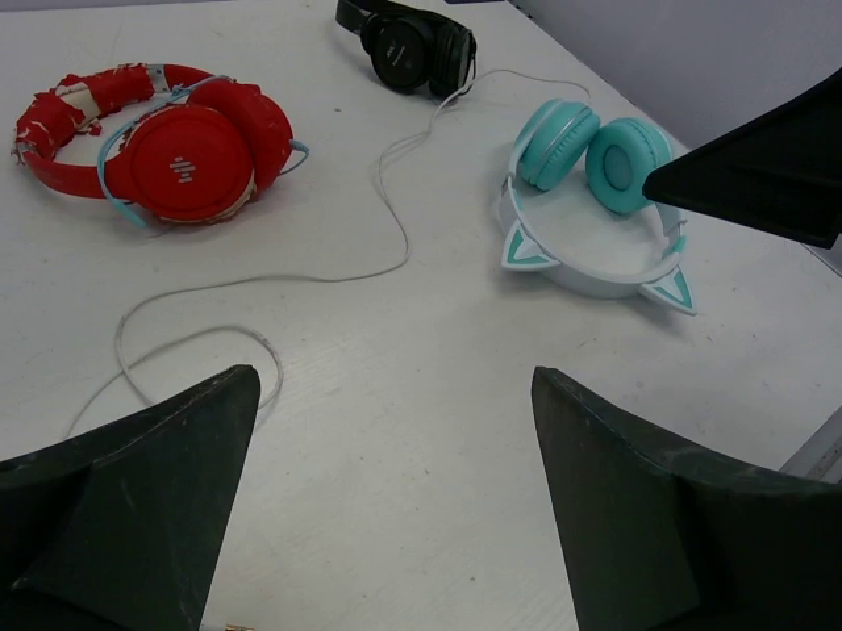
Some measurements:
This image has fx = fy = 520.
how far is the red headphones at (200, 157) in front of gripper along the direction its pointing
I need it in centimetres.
Around 22.3 centimeters
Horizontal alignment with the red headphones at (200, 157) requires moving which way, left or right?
Left
